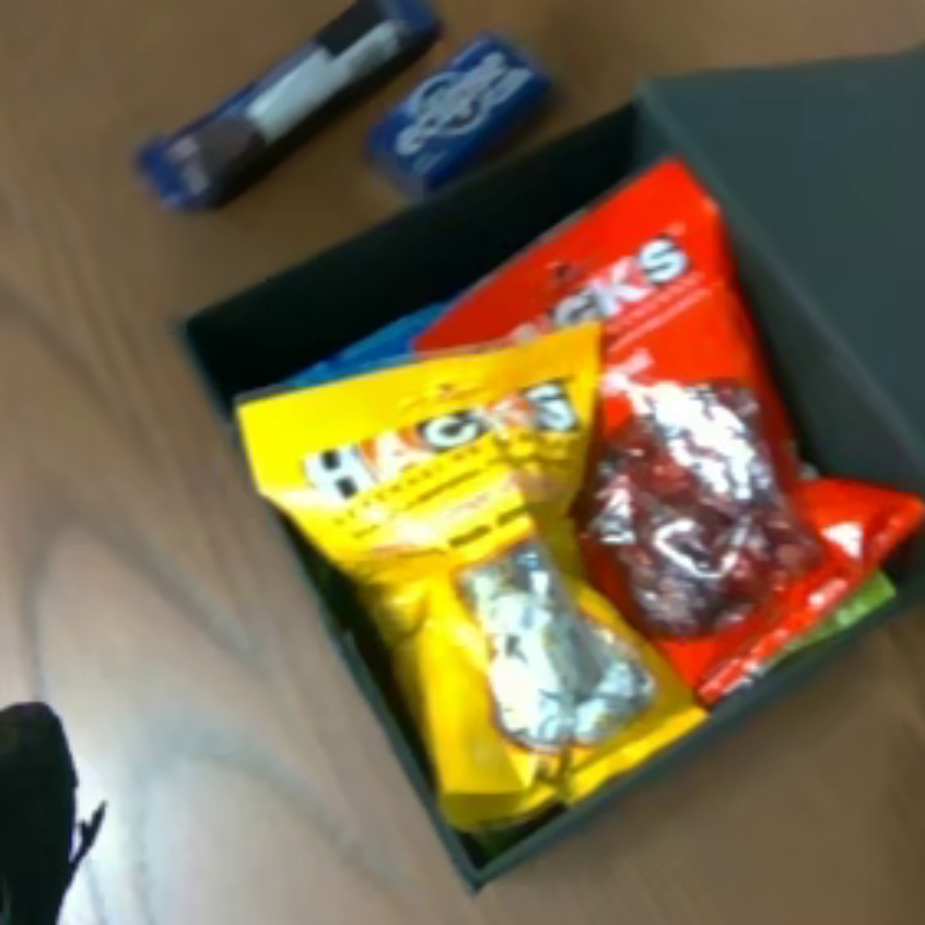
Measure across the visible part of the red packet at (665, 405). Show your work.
True span ≈ 15.7 cm
Edges: (539, 241), (825, 613)
Span in pixels = √((825 - 539)² + (613 - 241)²) = 469 px
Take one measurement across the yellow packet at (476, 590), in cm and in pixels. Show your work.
True span ≈ 14.0 cm
Edges: (416, 363), (534, 810)
Span in pixels = √((534 - 416)² + (810 - 363)²) = 462 px
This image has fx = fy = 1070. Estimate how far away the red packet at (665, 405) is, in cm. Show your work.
Depth = focal length × true span / span in pixels = 1070 × 15.7 / 469 = 35.8 cm
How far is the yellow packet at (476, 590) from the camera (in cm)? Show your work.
Depth = focal length × true span / span in pixels = 1070 × 14.0 / 462 = 32.4 cm
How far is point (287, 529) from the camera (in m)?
0.318
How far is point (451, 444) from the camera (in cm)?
32.0
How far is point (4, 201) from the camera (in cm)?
44.4
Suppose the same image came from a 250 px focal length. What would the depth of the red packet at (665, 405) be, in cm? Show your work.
Depth = focal length × true span / span in pixels = 250 × 15.7 / 469 = 8.4 cm
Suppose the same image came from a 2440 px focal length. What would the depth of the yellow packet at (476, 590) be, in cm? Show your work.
Depth = focal length × true span / span in pixels = 2440 × 14.0 / 462 = 73.9 cm
